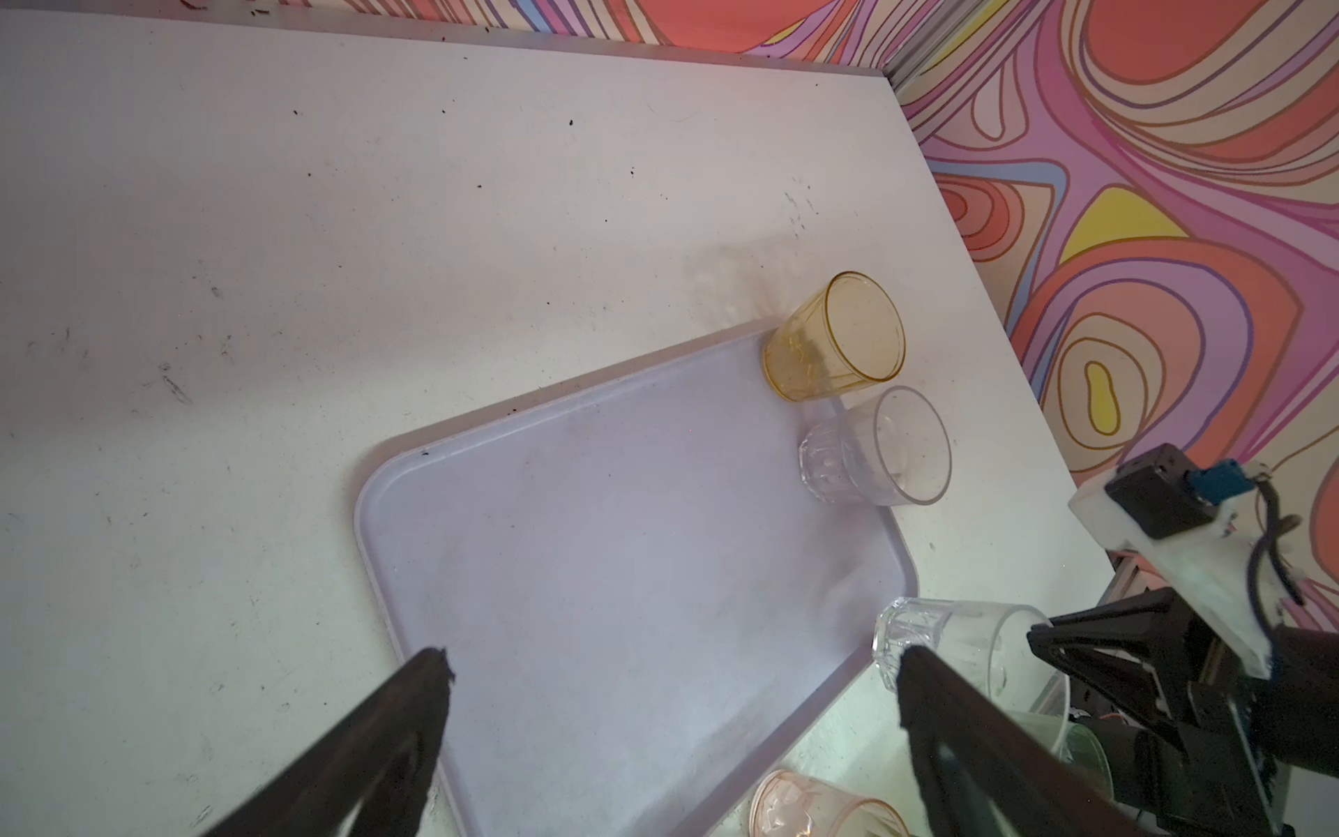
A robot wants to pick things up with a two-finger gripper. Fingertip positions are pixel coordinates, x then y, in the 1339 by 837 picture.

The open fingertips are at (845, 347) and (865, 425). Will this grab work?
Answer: No

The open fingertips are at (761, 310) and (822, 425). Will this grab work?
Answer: No

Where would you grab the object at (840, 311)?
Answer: [[811, 289], [864, 395]]

